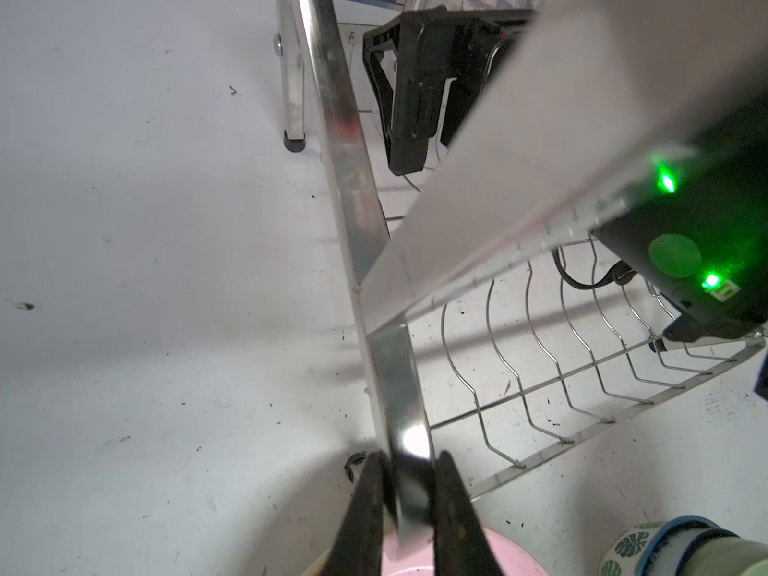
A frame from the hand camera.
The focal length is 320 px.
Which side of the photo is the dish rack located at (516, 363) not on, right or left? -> left
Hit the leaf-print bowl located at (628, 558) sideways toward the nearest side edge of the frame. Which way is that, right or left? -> right
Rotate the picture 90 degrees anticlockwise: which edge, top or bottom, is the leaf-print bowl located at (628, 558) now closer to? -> top
